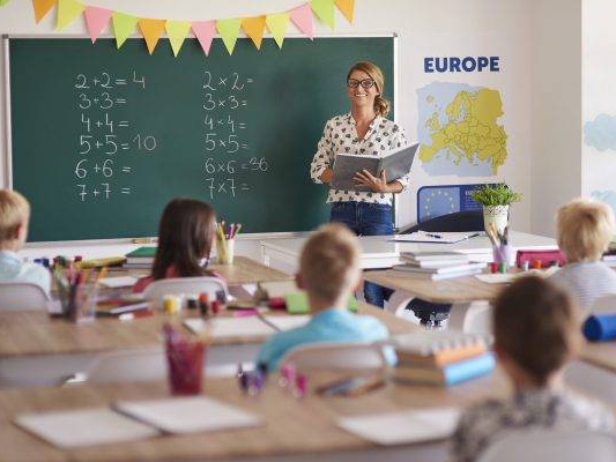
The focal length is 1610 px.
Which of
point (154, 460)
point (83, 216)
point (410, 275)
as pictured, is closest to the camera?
point (154, 460)

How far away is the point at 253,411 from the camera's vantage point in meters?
3.29

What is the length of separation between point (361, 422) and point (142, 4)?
6782mm

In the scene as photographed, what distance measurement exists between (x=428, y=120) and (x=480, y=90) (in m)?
0.43

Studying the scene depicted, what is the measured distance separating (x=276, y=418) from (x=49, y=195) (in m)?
6.56

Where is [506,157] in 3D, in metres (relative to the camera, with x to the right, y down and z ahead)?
(1.34, -0.49, 10.80)

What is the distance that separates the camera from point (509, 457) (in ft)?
8.95

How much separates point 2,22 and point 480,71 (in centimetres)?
318

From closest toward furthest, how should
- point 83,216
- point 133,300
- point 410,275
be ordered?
point 133,300 < point 410,275 < point 83,216

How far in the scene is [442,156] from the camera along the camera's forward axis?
416 inches

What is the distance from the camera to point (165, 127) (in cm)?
982

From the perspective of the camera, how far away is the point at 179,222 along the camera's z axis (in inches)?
228

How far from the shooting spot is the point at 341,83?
1023 cm

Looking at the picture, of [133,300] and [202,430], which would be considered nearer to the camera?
[202,430]

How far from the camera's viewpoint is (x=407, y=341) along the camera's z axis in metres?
3.80

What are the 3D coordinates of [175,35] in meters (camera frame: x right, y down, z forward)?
(-0.80, -1.18, 9.69)

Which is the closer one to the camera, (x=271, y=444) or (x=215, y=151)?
(x=271, y=444)

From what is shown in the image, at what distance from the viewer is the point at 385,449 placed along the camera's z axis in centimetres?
299

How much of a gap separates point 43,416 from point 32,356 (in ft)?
3.83

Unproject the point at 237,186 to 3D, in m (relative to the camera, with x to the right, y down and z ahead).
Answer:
(-0.44, -0.28, 10.04)

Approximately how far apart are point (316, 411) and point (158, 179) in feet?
21.8

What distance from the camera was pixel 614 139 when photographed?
33.4 feet

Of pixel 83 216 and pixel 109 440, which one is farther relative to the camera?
pixel 83 216
